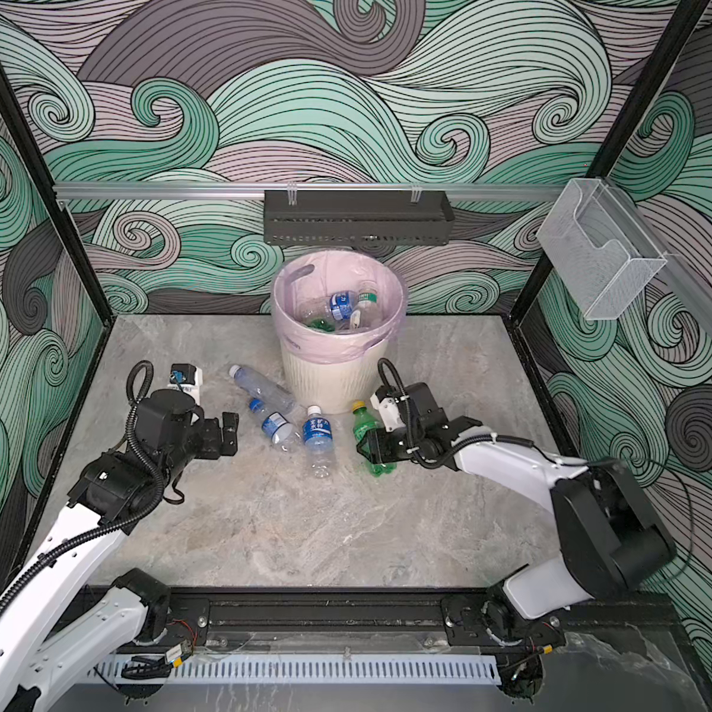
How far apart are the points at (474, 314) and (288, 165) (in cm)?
68.9
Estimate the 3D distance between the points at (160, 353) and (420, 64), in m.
0.873
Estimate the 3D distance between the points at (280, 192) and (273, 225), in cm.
11.0
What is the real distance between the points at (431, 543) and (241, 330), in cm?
70.3
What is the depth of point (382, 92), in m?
0.823
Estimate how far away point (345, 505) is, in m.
0.890
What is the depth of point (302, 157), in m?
0.911
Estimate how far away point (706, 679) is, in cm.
70.1
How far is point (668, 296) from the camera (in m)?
0.779
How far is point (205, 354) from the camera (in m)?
1.148
